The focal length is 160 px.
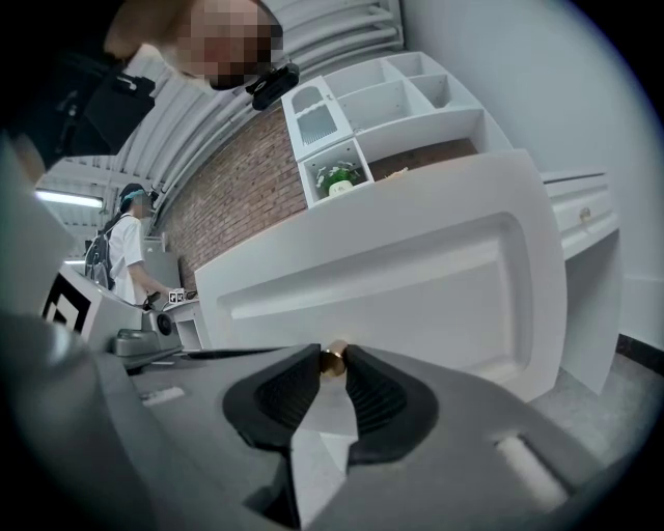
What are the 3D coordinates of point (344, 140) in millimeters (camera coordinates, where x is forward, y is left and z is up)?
(592, -51, 560)

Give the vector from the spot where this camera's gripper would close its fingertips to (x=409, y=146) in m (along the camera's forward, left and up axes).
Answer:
(0.589, -0.427, 0.712)

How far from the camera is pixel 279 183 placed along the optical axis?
1068mm

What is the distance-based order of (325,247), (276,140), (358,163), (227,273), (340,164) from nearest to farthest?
(325,247) → (227,273) → (340,164) → (358,163) → (276,140)

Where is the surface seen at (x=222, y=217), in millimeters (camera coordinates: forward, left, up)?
(1274, 1060, 458)

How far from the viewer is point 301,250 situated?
116mm

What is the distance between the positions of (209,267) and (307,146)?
748 mm

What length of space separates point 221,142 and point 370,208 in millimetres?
2358

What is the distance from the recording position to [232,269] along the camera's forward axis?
0.456 feet

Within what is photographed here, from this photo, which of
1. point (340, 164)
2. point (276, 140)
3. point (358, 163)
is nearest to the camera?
point (340, 164)

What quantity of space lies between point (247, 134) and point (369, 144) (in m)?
1.42

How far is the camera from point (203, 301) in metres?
0.16

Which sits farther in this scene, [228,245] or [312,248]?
[228,245]

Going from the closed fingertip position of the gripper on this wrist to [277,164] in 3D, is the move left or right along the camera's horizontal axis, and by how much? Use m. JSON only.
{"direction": "left", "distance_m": 0.439}

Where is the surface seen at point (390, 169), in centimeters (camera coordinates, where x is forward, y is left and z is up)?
(81.8, -34.0, 57.2)

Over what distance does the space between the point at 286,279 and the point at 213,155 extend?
2.35m

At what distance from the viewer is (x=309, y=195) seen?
0.65m

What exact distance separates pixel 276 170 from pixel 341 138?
715 millimetres

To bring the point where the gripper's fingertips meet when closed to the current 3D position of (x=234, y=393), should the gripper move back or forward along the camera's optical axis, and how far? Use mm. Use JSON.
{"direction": "back", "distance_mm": 62}

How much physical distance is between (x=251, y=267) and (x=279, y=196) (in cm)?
111.7

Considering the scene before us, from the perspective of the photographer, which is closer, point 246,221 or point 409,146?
point 409,146

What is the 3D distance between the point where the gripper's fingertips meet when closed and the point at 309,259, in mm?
58

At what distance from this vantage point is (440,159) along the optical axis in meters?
0.72

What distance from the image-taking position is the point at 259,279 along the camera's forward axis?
0.423 ft

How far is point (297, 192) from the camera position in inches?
40.28

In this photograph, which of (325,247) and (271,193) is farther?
(271,193)

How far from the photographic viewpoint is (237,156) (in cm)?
123.3
